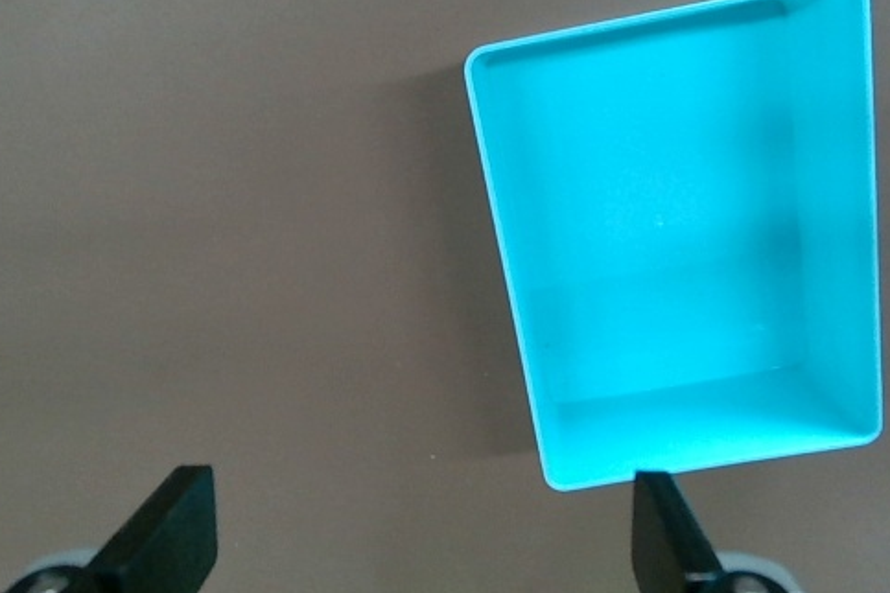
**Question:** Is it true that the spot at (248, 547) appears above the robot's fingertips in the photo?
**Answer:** No.

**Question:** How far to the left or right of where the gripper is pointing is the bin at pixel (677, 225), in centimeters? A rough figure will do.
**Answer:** 17 cm right.

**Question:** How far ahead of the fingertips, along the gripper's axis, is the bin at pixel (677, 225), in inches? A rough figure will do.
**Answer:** 16 in.

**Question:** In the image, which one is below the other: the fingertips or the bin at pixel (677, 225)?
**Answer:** The fingertips.

